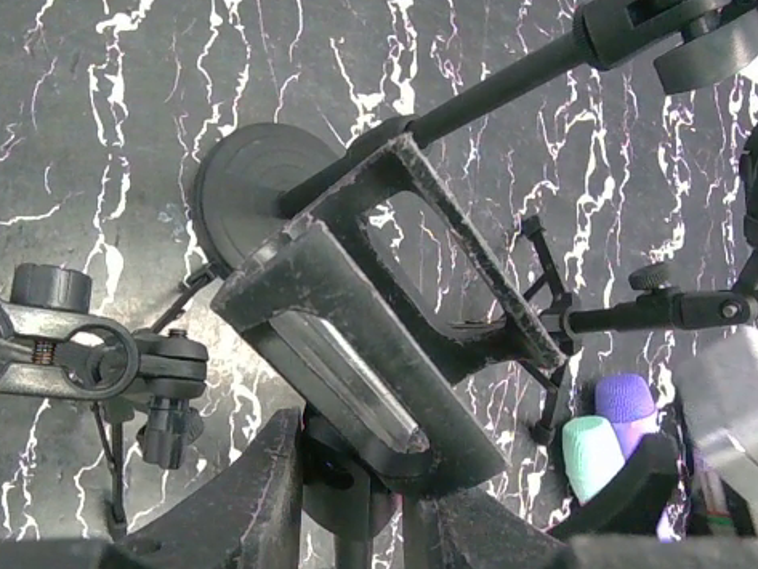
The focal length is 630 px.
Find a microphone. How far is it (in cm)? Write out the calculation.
Pixel: (624, 403)
Edge pixels: (610, 420), (651, 395)
Size in pixels = sqrt((651 - 610)^2 + (420 - 395)^2) = 48 px
Real size: about 3.9 cm
Depth = focal length * real size / size in pixels = 630 * 3.9 / 48 = 51.2 cm
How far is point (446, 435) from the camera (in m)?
0.099
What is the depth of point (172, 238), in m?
0.363
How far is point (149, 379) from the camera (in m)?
0.160
